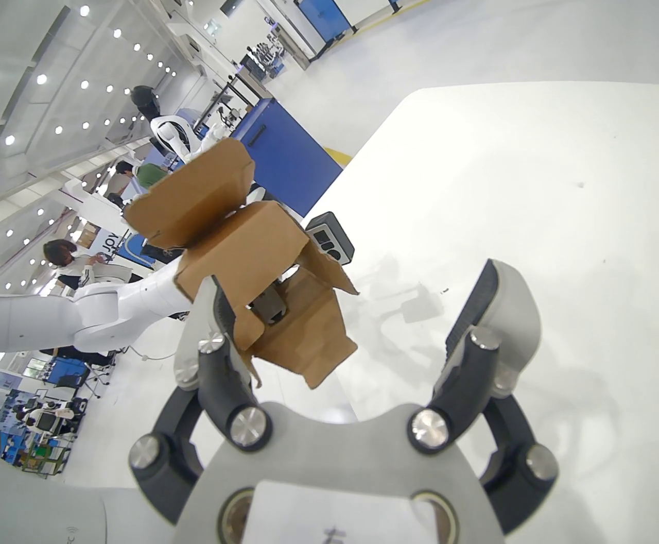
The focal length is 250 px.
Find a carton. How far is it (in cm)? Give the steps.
Pixel: (193, 210)
Edge pixels: (174, 172), (334, 368)
Size in the image = √((334 − 174)² + (368 − 172)²) = 253 px
Real size ≈ 16.3 cm
Depth = focal length × real size ÷ size in the image = 250 × 16.3 ÷ 253 = 16.1 cm
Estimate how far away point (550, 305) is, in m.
0.26
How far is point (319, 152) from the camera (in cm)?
150.5
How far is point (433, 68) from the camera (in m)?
2.08
